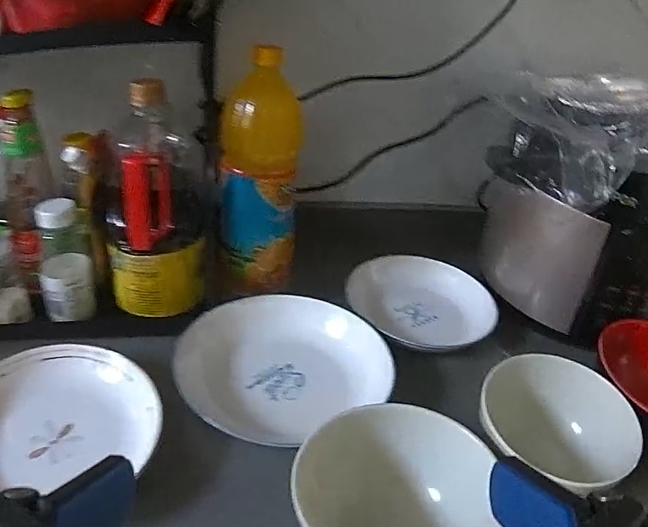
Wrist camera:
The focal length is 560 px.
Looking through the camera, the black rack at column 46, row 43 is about 16.8 inches away.
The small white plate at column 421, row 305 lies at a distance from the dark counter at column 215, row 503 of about 14.1 inches.
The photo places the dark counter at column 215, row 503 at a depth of 16.2 inches.
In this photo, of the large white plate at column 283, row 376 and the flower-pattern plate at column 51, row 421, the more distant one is the large white plate.
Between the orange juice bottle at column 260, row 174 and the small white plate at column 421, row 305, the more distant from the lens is the small white plate.
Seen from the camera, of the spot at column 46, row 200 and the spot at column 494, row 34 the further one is the spot at column 494, row 34.
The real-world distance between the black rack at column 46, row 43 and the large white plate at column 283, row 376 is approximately 15.5 inches.
